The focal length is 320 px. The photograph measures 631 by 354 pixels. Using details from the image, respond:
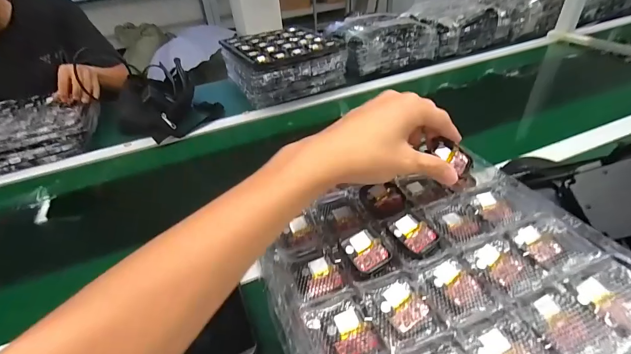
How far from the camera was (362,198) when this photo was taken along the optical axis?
0.341 m

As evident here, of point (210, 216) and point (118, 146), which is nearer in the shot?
point (210, 216)

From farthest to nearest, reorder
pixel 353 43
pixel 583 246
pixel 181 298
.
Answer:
1. pixel 353 43
2. pixel 583 246
3. pixel 181 298

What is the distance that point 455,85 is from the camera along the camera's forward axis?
3.587 ft

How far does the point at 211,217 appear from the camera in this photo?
203 millimetres

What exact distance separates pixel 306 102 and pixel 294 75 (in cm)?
9.2

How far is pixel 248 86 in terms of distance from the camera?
0.791 meters

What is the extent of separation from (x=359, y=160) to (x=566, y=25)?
4.030 ft

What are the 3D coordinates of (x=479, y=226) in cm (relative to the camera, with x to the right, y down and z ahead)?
(16.1, 4.9, 31.6)

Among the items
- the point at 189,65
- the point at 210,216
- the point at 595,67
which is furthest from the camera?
the point at 189,65

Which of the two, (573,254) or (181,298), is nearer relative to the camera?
(181,298)

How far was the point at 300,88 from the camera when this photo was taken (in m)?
0.827

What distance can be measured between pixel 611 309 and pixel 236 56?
0.814 meters

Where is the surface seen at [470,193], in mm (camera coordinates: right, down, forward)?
(165, 17, 341)

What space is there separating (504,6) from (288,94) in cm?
83.0

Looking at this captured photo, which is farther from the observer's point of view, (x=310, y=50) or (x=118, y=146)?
(x=310, y=50)

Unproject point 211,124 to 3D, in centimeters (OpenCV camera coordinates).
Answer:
(-25.3, -13.0, 76.2)

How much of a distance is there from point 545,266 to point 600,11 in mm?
1390

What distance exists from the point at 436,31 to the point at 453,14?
0.120m

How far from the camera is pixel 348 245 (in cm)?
29.0

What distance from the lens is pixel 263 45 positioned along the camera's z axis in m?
0.841

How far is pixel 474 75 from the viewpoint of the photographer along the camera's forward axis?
112.4 centimetres

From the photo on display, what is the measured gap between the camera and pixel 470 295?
0.862 ft
